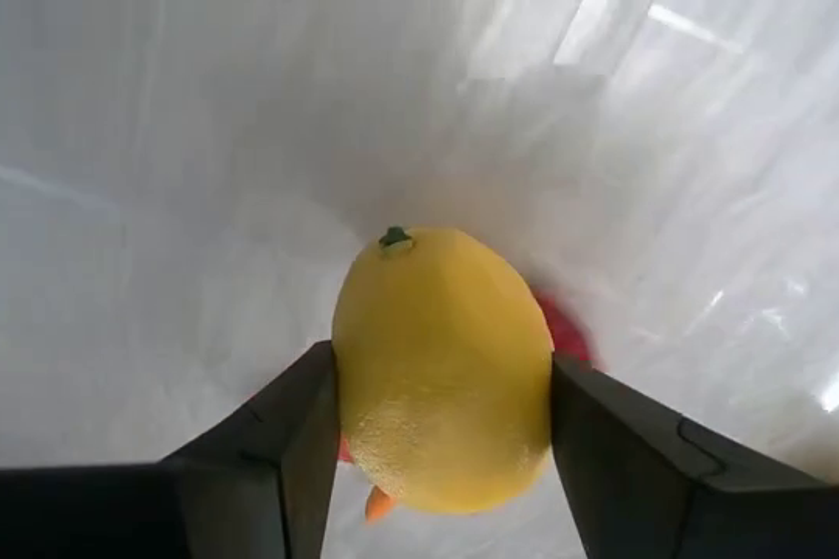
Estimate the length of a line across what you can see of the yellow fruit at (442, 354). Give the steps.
True span ~ 5.5 cm
Edges: (442, 229), (442, 511)
Apparent span = 511 - 229 = 282 px
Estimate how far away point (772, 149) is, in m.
0.13
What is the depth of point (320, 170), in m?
0.13
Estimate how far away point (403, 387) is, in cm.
8.8
